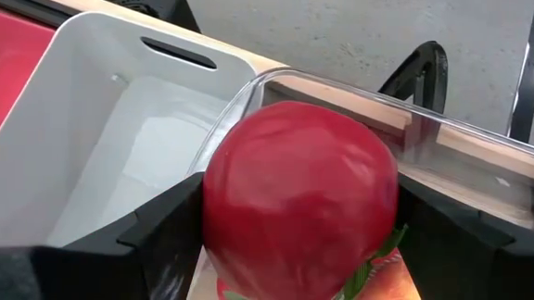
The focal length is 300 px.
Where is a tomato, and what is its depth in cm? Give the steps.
Position in the image: (299, 184)
Edges: (204, 200), (396, 200)
Apparent span = 396 − 204 = 192 px
Actual span ≈ 5.5 cm
Depth = focal length × actual span / apparent span = 300 × 5.5 / 192 = 8.6 cm
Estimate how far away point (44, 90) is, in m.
0.189
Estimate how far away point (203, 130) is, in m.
0.251
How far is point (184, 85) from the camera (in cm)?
25.7
